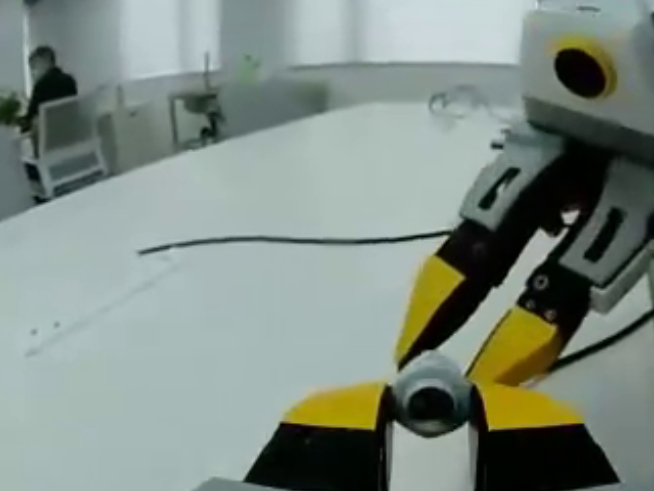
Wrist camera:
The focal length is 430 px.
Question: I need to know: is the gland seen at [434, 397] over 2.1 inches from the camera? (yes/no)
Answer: yes

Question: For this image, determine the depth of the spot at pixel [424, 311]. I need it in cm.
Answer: 17.4

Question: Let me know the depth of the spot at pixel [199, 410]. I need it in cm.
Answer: 33.5

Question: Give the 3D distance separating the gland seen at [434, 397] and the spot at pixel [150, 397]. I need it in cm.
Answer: 31.8

